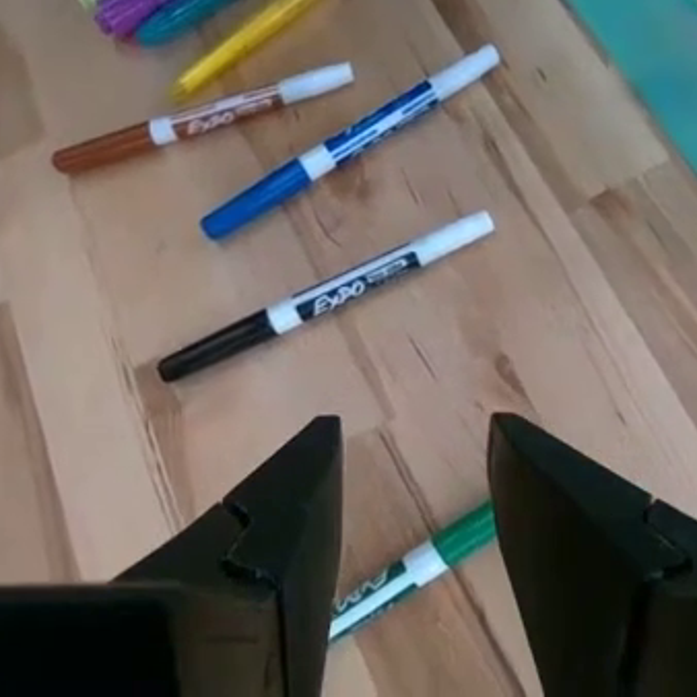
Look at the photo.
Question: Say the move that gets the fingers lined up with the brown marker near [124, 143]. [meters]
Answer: left: 0.111 m and up: 0.029 m

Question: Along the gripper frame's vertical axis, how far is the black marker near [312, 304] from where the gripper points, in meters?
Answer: down: 0.023 m

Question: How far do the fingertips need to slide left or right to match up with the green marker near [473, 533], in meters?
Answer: right: 0.026 m

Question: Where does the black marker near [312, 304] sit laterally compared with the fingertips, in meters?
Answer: left: 0.028 m

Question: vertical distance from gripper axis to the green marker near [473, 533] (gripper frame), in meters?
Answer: down: 0.083 m

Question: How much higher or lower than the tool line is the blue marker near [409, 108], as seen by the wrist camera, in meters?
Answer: up: 0.044 m

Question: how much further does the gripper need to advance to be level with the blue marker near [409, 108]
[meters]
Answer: approximately 0.180 m

